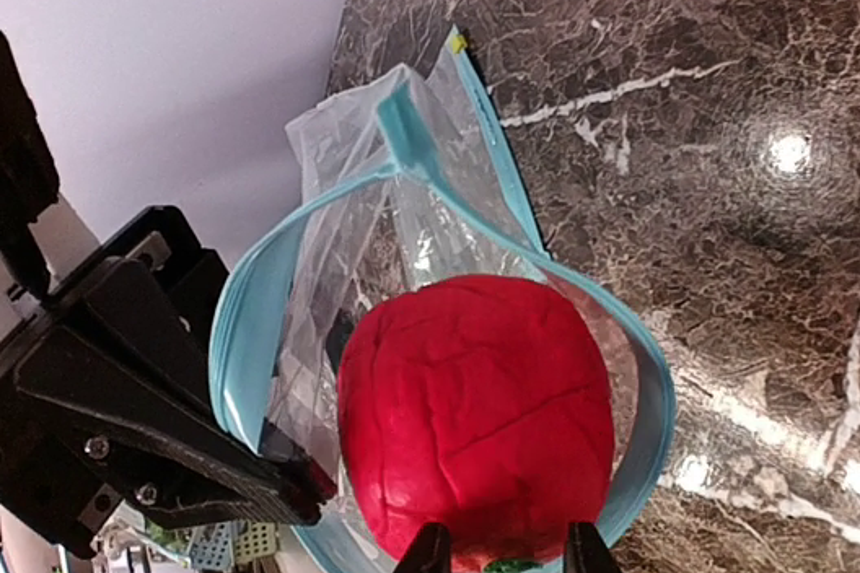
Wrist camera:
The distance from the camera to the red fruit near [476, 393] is 10.1 centimetres.
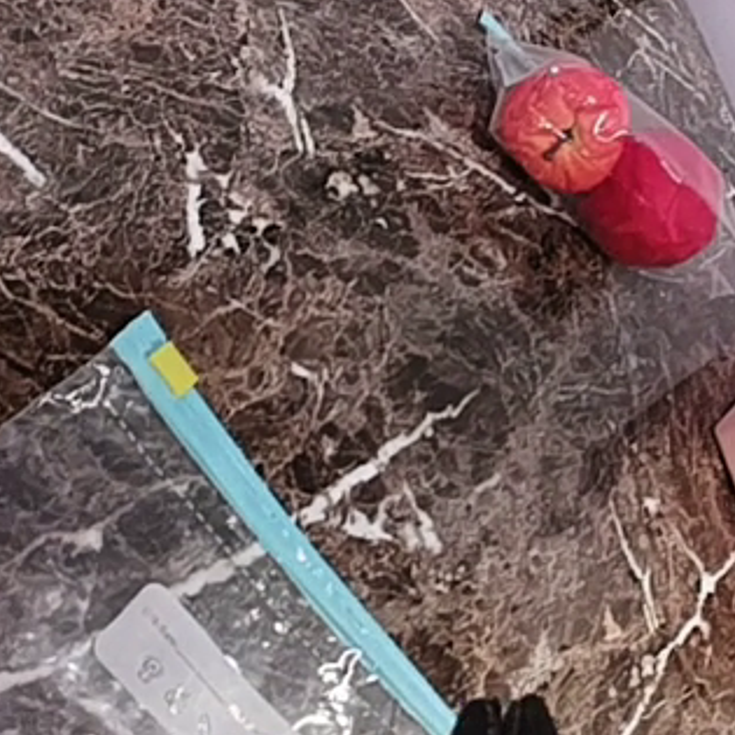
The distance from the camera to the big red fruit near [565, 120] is 36.7 centimetres.
